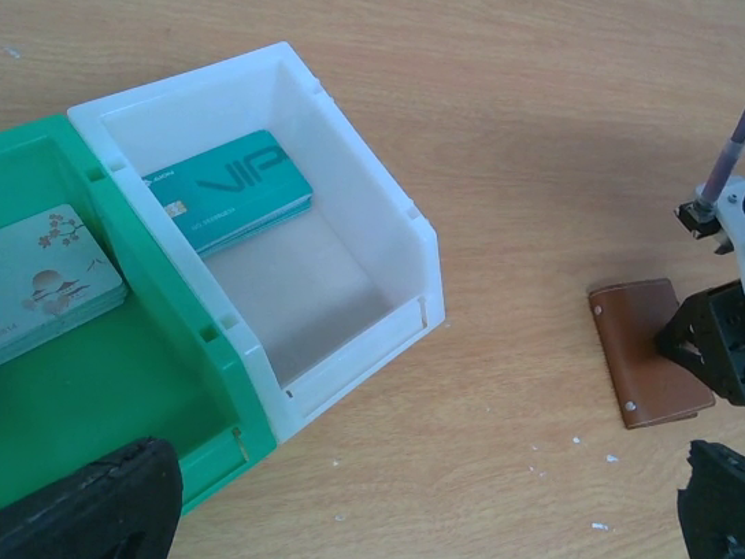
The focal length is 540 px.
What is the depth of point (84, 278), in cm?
26.9
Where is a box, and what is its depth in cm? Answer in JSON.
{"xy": [322, 297], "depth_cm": 33.6}
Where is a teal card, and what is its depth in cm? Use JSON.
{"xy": [225, 195], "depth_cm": 31.7}
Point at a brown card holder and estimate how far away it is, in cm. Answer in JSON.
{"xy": [656, 391], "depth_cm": 38.5}
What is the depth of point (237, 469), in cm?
25.3
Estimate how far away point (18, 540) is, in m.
0.061
